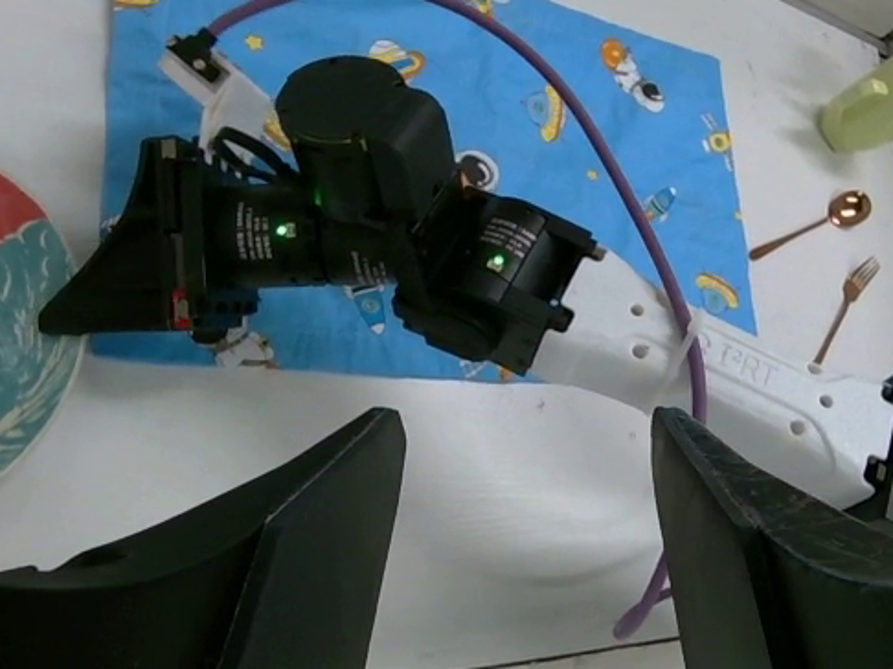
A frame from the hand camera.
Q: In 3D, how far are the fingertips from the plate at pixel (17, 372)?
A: approximately 14 in
